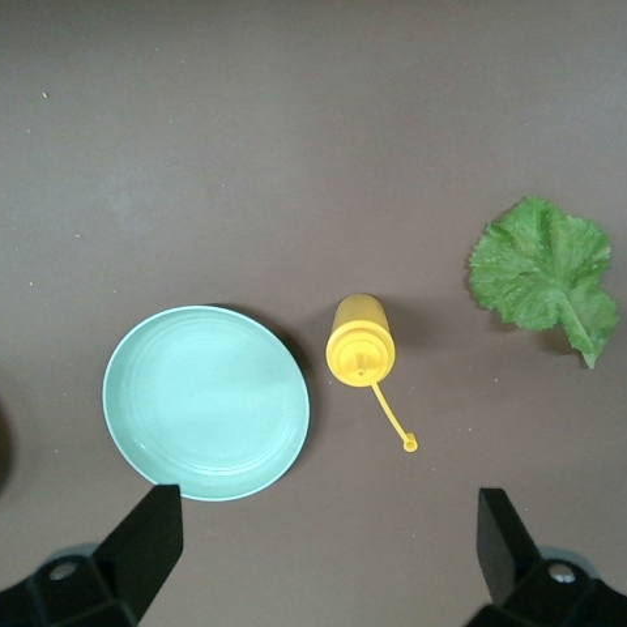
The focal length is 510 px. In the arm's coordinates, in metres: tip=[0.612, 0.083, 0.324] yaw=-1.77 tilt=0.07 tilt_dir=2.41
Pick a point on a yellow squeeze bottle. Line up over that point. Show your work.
Yellow squeeze bottle: at (359, 345)
Going straight down, the gripper lands at: (357, 359)
Gap right in the image ≈ 0.001 m
Gap up in the image ≈ 0.009 m
Image right, in the arm's axes = (cos(yaw), sin(yaw)) = (cos(-1.77), sin(-1.77)) = (-0.198, -0.980)
Image up, in the arm's axes = (-sin(yaw), cos(yaw)) = (0.980, -0.198)
Move = gap right · image right + gap up · image up = 0.001 · (-0.198, -0.980) + 0.009 · (0.980, -0.198) = (0.009, -0.003) m
New position = tip + move = (0.612, 0.083) + (0.009, -0.003) = (0.621, 0.080) m
Distance to move = √(0.009² + (-0.003)²) = 0.009 m
Lined up to begin with (within 0.02 m)? 0.009 < 0.02, so yes
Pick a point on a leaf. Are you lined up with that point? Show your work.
Leaf: at (540, 260)
Going straight down, the gripper lands at: (357, 359)
Gap right in the image ≈ 0.161 m
Gap up in the image ≈ 0.054 m
Image right, in the arm's axes = (cos(yaw), sin(yaw)) = (cos(-1.77), sin(-1.77)) = (-0.198, -0.980)
Image up, in the arm's axes = (-sin(yaw), cos(yaw)) = (0.980, -0.198)
Move = gap right · image right + gap up · image up = 0.161 · (-0.198, -0.980) + 0.054 · (0.980, -0.198) = (0.021, -0.168) m
New position = tip + move = (0.612, 0.083) + (0.021, -0.168) = (0.633, -0.085) m
Distance to move = √(0.021² + (-0.168)²) = 0.169 m
Lined up (within 0.02 m)? 0.169 ≥ 0.02, so no
